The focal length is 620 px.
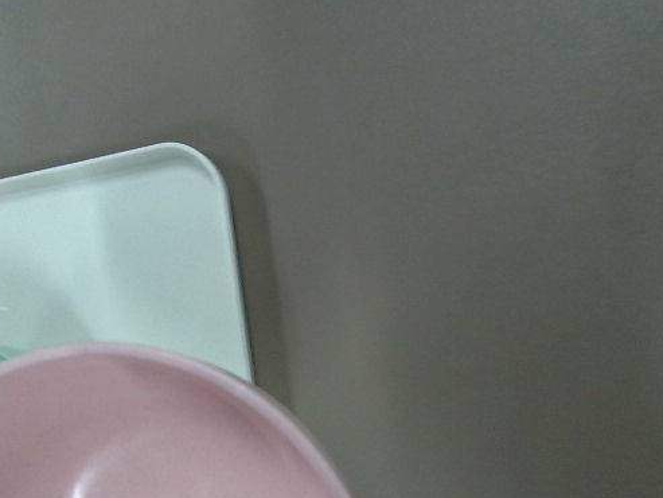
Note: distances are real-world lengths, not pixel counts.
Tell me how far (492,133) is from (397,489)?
0.180m

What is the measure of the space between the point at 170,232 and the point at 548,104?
0.207m

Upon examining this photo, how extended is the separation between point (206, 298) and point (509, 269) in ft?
0.529

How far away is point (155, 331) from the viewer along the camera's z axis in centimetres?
35.4

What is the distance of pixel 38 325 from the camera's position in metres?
0.383

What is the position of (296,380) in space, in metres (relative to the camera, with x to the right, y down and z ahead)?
(-0.019, 0.069, 0.326)

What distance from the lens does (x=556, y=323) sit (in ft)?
0.927

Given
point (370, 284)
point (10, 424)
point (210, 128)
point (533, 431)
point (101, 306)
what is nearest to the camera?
point (10, 424)

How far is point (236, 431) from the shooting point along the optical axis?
0.678 ft

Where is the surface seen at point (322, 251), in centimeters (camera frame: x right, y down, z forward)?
(-0.5, 0.1, 32.0)

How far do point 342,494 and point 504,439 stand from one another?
11.5 cm

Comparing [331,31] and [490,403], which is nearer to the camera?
[490,403]

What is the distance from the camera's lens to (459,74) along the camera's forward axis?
29.6 centimetres

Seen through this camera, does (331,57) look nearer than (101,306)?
Yes

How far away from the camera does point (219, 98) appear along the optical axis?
1.112ft

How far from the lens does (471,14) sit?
0.293m

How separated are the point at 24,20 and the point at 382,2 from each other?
8.94 inches

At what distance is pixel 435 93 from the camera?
0.300 metres

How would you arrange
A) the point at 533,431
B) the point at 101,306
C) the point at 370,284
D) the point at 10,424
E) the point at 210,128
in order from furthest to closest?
the point at 101,306
the point at 210,128
the point at 370,284
the point at 533,431
the point at 10,424

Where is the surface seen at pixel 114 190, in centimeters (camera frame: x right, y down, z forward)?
(-12.6, -3.4, 36.2)

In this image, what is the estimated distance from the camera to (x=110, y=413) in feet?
0.673

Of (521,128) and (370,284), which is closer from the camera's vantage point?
(521,128)

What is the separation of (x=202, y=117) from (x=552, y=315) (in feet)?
0.682
